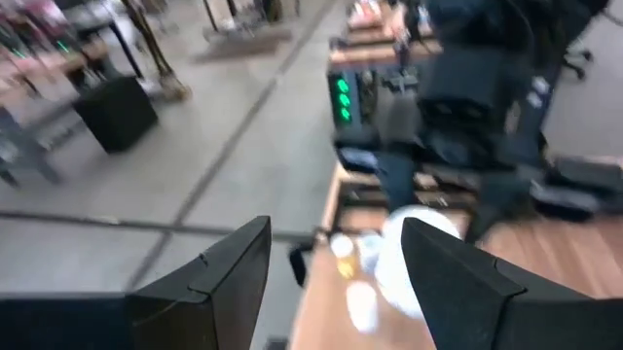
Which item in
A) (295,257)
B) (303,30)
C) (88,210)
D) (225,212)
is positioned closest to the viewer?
(295,257)

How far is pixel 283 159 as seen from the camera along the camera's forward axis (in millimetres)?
2418

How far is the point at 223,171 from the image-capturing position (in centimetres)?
243.5

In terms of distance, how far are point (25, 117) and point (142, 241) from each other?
1.622m

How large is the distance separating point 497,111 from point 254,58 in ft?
14.664

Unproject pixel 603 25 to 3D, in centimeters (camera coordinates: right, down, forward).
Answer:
(302.5, -159.0, 326.8)

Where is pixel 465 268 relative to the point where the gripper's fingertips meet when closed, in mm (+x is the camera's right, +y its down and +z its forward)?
(24, 1, -40)

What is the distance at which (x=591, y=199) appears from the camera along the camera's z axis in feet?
0.659

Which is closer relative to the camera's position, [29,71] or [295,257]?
[295,257]

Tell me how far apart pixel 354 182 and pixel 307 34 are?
4.559 m

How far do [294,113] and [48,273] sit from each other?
2.154 m

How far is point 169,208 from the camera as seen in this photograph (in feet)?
7.206

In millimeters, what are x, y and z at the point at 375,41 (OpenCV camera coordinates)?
(326, -722, 1659)

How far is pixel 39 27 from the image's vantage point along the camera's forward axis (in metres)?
2.747

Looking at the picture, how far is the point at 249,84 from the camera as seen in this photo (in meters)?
3.679

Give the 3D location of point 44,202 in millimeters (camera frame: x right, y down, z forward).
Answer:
(-2163, 201, 2503)

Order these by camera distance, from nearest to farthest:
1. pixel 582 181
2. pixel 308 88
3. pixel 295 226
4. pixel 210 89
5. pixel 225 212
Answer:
pixel 582 181, pixel 295 226, pixel 225 212, pixel 308 88, pixel 210 89

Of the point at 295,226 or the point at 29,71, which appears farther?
the point at 29,71

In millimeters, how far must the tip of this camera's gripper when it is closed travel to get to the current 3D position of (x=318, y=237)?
388

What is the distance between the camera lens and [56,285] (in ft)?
5.998

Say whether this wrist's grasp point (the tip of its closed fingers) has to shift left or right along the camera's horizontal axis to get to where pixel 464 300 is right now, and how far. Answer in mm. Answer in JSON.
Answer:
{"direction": "right", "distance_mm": 24}

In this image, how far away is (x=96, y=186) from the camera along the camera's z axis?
256.5cm

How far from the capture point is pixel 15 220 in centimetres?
239.8

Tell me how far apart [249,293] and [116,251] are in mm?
2287

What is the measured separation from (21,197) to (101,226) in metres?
1.088

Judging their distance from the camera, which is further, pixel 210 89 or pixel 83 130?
pixel 210 89

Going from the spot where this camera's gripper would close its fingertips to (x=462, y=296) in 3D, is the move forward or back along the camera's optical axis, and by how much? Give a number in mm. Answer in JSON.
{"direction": "back", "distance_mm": 38}
